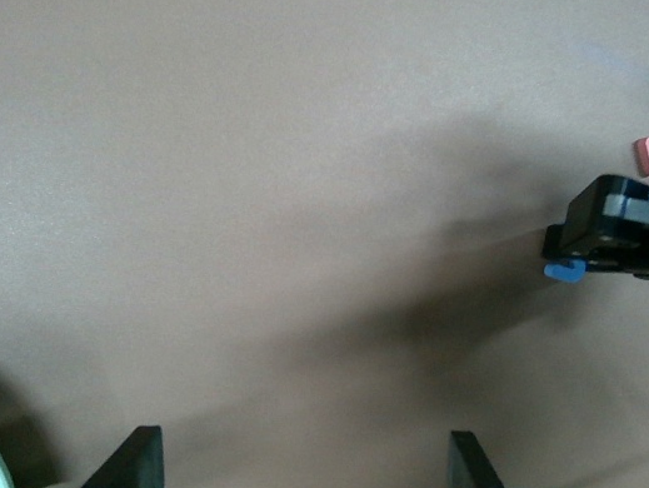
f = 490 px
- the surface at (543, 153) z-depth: 30.8 centimetres.
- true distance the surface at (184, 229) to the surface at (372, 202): 10.9 centimetres.
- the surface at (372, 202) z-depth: 29.0 centimetres.
